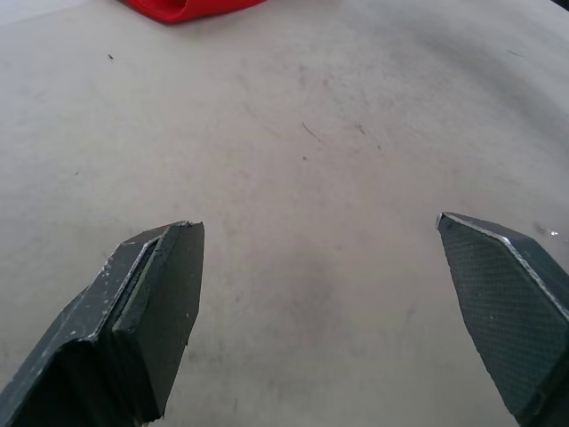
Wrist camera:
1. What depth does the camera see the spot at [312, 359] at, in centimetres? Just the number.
12.0
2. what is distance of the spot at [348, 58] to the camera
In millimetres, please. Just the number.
255
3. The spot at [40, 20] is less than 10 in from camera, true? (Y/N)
Y.
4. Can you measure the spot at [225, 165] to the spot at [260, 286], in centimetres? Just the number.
6.0
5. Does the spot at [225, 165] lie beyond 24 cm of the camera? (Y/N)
N.
